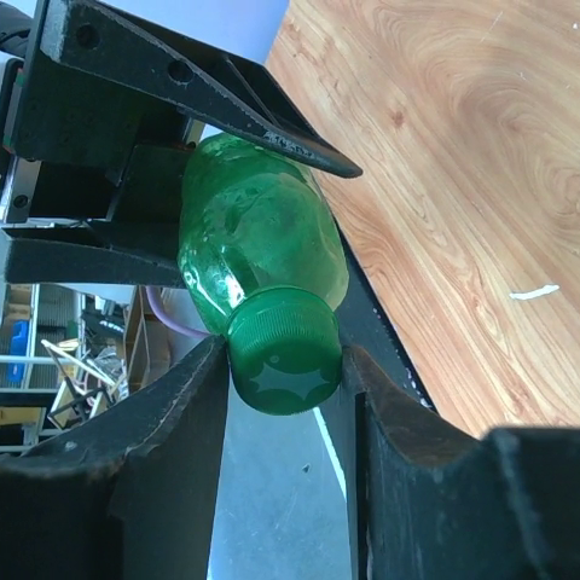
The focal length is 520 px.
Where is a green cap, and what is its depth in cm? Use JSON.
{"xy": [284, 353], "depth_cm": 12.9}
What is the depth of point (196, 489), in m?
0.10
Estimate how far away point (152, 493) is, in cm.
7.7
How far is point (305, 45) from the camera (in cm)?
62.6
